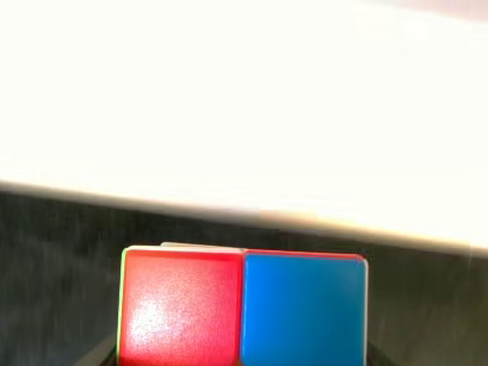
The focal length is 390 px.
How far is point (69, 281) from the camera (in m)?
0.26
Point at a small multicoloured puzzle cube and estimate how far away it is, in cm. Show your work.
Pixel: (242, 347)
Edges: (118, 337), (365, 337)
Size in pixels = 365 − 118 = 247 px
True size ≈ 4.9 cm
Depth = focal length × true size / size in pixels = 390 × 4.9 / 247 = 7.7 cm
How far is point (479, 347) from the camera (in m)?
0.28
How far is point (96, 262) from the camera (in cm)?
26.5
